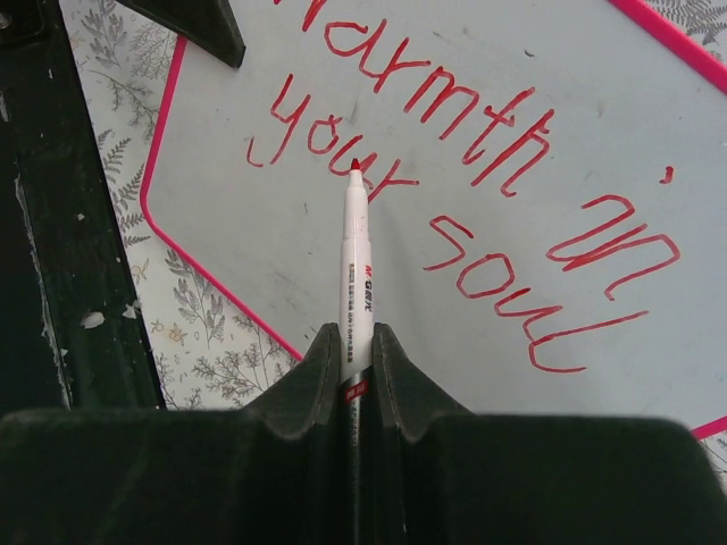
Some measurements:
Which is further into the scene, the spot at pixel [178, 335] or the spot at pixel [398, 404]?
The spot at pixel [178, 335].
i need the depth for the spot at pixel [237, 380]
Around 342mm.
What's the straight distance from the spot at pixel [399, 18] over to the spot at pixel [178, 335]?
Around 272mm.
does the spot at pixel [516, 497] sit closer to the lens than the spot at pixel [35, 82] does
Yes.
